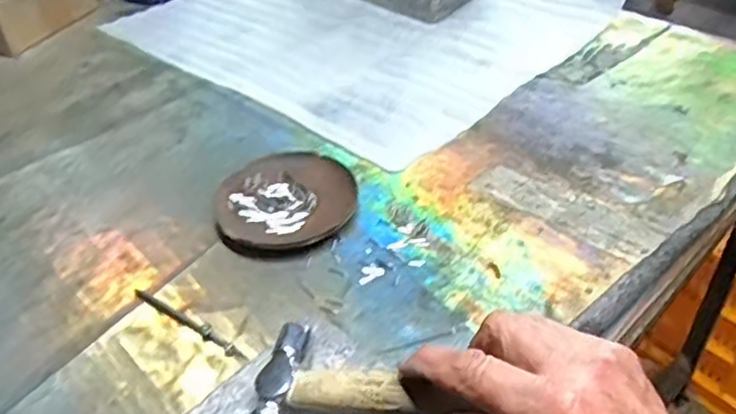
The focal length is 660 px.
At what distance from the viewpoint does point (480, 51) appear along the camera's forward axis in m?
0.734

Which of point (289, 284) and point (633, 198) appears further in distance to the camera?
point (633, 198)

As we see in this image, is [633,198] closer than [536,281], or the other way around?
[536,281]

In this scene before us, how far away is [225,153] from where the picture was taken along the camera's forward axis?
0.623 m

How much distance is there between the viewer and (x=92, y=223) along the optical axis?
0.535m

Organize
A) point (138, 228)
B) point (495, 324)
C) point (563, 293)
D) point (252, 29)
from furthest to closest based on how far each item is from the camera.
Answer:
point (252, 29) → point (138, 228) → point (563, 293) → point (495, 324)

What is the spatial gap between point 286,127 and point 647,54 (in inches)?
15.82

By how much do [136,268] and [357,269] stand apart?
165mm

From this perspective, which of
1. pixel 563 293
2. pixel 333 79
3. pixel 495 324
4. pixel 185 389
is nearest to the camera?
pixel 495 324

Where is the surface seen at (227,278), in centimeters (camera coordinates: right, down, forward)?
(-10.3, 5.3, 48.0)

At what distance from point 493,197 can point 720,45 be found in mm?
377

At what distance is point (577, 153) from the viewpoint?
0.583m

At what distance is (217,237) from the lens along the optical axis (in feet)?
1.669

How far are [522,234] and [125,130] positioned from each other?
40.1cm

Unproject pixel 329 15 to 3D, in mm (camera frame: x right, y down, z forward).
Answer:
(-48, -237, 813)

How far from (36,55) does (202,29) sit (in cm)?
19.2

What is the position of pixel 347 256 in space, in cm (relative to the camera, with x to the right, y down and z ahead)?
(-1.6, 3.8, 49.8)

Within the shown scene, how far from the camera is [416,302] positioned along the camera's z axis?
461 millimetres

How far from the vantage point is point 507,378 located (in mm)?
257

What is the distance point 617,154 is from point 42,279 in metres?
0.482

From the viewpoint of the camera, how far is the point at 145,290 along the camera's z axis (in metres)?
0.474

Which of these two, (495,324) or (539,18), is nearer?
(495,324)

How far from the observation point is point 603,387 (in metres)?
0.250
